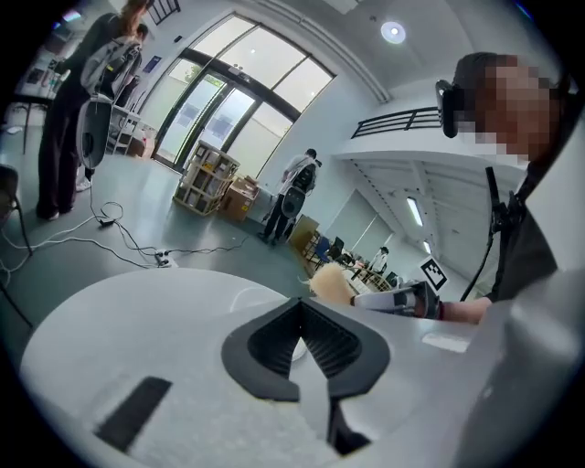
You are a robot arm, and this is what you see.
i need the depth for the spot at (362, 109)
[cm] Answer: 290cm
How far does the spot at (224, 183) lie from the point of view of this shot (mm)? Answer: 1862mm
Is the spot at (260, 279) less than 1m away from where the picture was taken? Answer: No
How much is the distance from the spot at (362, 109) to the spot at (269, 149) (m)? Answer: 2.89m
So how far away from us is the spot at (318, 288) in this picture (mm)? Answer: 203mm
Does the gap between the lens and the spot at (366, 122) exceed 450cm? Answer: No
